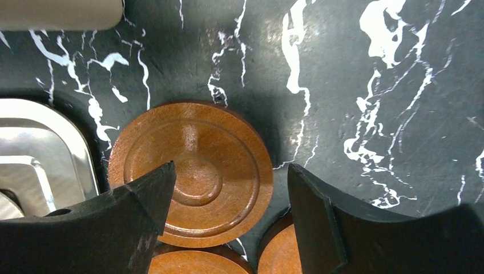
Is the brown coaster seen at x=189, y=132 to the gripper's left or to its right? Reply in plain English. Relative to my fingers, the brown coaster seen at x=189, y=132 is on my left.
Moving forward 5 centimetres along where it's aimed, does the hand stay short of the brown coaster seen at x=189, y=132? No.
